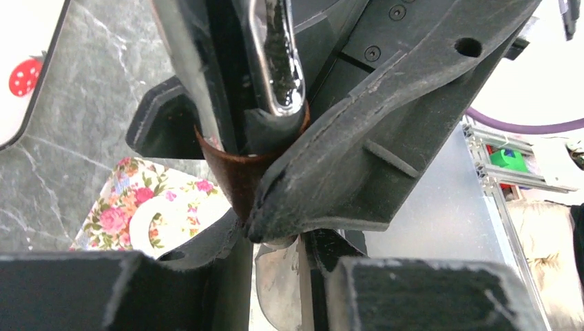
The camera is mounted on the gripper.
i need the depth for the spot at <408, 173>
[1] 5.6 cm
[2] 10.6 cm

2

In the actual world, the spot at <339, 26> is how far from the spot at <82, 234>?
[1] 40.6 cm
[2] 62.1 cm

1

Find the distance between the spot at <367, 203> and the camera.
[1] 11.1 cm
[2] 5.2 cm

1

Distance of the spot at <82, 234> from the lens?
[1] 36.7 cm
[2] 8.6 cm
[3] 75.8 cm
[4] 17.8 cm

1

